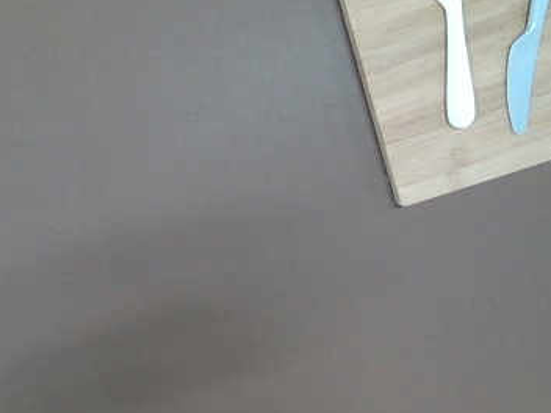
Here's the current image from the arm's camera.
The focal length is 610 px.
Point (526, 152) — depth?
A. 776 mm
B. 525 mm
B. 525 mm
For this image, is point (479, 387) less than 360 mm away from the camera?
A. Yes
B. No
B. No
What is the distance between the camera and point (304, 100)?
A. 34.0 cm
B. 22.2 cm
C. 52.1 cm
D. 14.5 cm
C. 52.1 cm
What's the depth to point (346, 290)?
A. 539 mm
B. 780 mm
A. 539 mm
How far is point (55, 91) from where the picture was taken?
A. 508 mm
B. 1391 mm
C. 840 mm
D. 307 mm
A. 508 mm
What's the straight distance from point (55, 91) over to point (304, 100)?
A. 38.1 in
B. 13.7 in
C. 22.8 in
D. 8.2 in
D. 8.2 in
